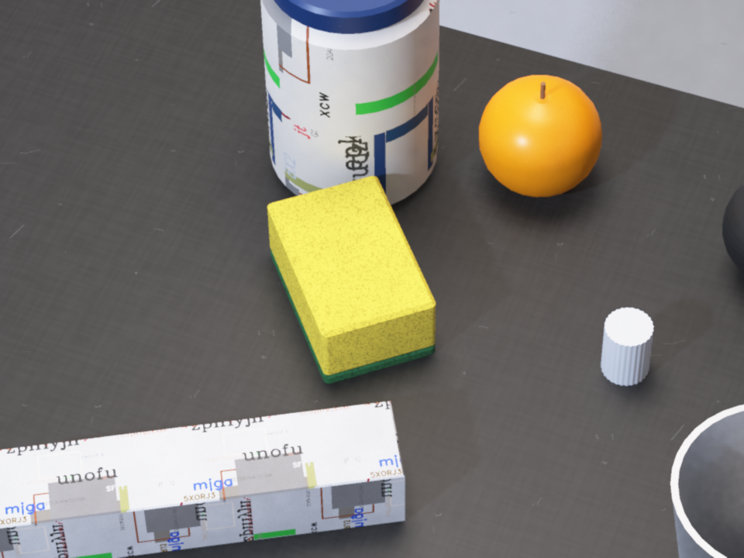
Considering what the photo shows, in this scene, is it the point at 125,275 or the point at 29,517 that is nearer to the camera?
the point at 29,517

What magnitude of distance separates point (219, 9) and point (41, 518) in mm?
363

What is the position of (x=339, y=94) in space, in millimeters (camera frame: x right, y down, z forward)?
(-15, -89, 1288)

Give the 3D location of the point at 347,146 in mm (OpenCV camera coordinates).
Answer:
(-12, -65, 1317)

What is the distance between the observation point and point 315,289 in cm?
128.1

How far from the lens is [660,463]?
1263mm

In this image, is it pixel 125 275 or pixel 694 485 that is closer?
pixel 694 485

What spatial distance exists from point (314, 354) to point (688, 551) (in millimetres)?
242

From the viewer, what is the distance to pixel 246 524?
1.227 m

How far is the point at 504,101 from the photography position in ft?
4.391

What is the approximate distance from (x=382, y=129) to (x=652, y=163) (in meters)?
0.156

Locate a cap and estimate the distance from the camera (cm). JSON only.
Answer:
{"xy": [627, 346], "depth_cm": 126.8}

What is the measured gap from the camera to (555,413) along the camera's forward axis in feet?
4.207

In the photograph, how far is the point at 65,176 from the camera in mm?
1380

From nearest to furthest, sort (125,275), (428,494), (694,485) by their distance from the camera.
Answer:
(694,485), (428,494), (125,275)

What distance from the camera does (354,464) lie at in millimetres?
1219

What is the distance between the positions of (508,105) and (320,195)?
0.106 meters

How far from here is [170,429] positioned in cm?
123.3
